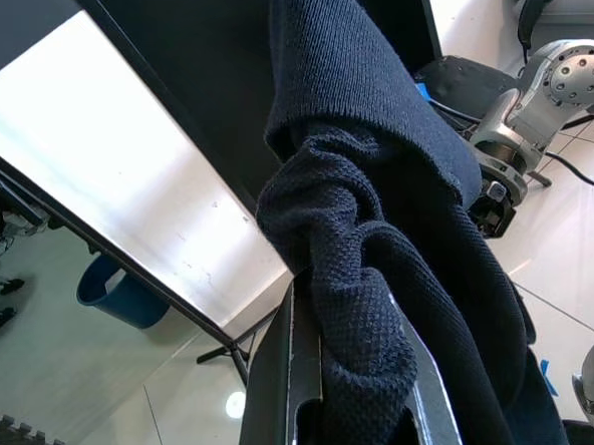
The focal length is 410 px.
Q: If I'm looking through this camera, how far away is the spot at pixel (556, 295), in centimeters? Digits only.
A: 107.5
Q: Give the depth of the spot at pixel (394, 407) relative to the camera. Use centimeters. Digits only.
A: 6.2
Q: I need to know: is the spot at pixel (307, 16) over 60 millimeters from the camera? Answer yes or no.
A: yes
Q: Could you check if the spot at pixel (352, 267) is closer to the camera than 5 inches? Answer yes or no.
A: yes
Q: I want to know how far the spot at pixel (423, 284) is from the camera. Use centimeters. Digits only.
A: 9.5
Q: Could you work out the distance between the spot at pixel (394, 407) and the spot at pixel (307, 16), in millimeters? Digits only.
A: 93
